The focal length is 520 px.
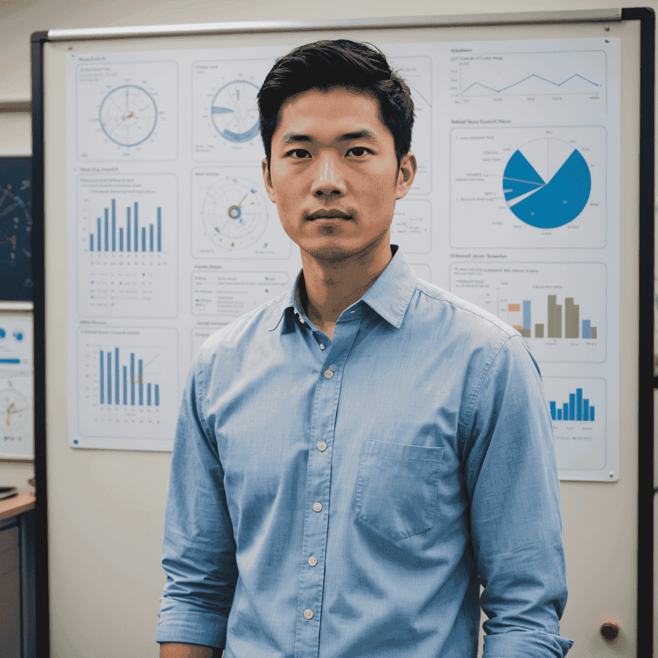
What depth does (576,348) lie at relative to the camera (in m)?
1.63

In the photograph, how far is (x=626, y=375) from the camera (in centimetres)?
162

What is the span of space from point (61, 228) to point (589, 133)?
179cm

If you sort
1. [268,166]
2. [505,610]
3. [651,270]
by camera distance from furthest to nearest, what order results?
1. [651,270]
2. [268,166]
3. [505,610]

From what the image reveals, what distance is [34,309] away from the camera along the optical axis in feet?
6.00

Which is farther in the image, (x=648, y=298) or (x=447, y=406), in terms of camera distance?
(x=648, y=298)

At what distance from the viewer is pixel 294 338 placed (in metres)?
0.91

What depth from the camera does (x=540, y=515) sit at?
0.73 m

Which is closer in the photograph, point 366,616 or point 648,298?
point 366,616

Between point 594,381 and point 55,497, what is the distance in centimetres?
187

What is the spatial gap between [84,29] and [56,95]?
24cm

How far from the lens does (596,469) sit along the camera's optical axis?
162 centimetres

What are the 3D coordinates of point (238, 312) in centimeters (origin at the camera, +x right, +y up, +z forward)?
(-31, 6, 176)

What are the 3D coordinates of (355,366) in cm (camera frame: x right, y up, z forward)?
(4, -6, 84)

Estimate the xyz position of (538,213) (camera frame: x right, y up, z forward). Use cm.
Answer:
(67, 37, 164)

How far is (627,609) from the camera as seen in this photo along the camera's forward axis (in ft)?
5.29

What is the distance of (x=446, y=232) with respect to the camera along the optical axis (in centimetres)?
168

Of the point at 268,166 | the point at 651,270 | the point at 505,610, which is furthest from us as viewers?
the point at 651,270

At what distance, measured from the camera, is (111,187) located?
179cm

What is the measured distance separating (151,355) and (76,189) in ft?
2.09

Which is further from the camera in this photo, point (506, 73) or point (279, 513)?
point (506, 73)

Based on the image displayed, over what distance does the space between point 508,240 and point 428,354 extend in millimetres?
990

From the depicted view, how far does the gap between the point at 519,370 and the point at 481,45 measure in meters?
1.30
